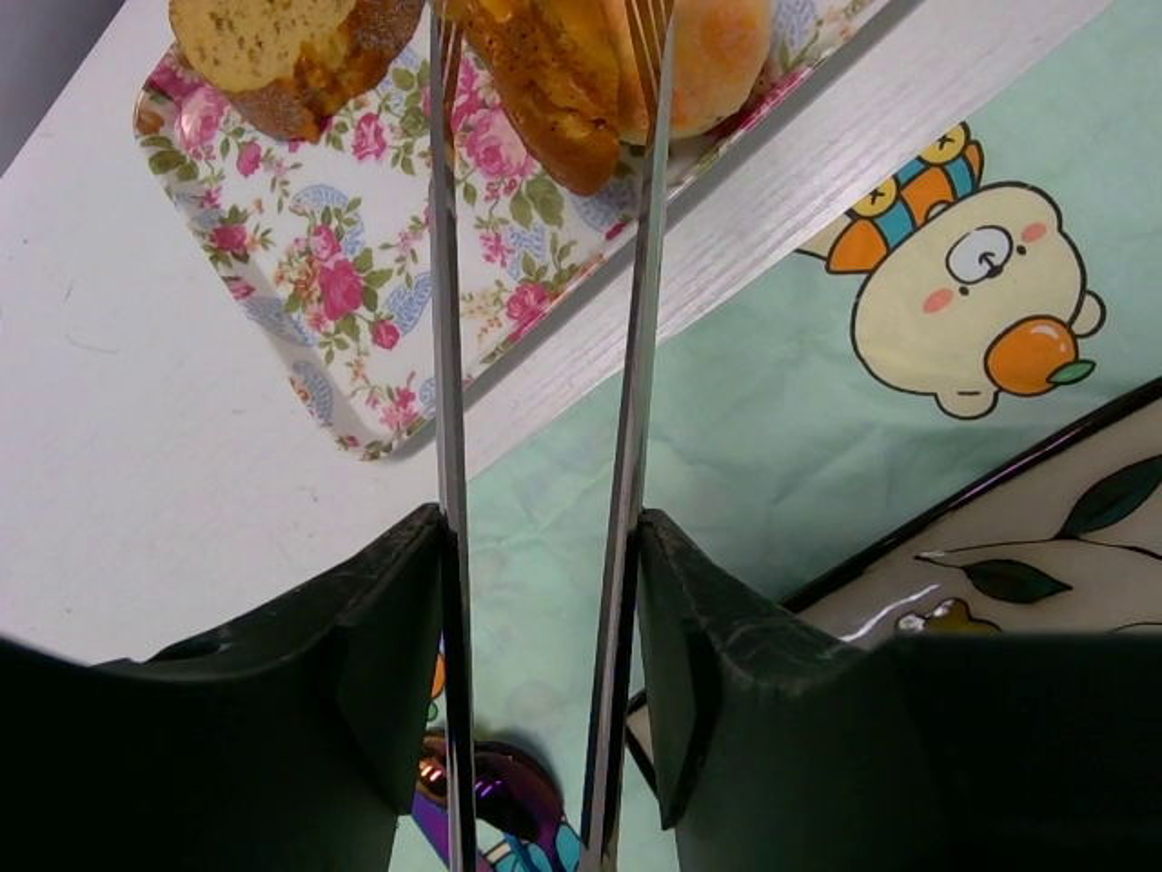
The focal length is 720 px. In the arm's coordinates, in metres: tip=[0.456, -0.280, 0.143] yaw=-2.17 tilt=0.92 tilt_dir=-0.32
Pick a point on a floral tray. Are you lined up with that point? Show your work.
Floral tray: at (313, 231)
Going straight down, the gripper lands at: (667, 484)
Offset right in the picture ≈ -0.157 m
Offset up in the picture ≈ 0.107 m
Picture right, in the arm's axes = (cos(yaw), sin(yaw)) = (cos(-2.17), sin(-2.17)) = (-0.564, -0.826)
Picture up, in the arm's axes = (-sin(yaw), cos(yaw)) = (0.826, -0.564)
Move = offset right × picture right + offset up × picture up = -0.157 × (-0.564, -0.826) + 0.107 × (0.826, -0.564) = (0.177, 0.069) m
Goal = tip + move = (0.456, -0.280) + (0.177, 0.069) = (0.633, -0.211) m
Distance to move = √(0.177² + 0.069²) = 0.190 m
Lined up (within 0.02 m)? 0.190 ≥ 0.02, so no
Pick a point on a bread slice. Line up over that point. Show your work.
Bread slice: at (287, 62)
Going straight down, the gripper lands at: (667, 484)
Offset right in the picture ≈ -0.146 m
Offset up in the picture ≈ 0.166 m
Picture right, in the arm's axes = (cos(yaw), sin(yaw)) = (cos(-2.17), sin(-2.17)) = (-0.564, -0.826)
Picture up, in the arm's axes = (-sin(yaw), cos(yaw)) = (0.826, -0.564)
Move = offset right × picture right + offset up × picture up = -0.146 × (-0.564, -0.826) + 0.166 × (0.826, -0.564) = (0.219, 0.027) m
Goal = tip + move = (0.456, -0.280) + (0.219, 0.027) = (0.675, -0.253) m
Distance to move = √(0.219² + 0.027²) = 0.221 m
Lined up to begin with (within 0.02 m)? 0.221 ≥ 0.02, so no
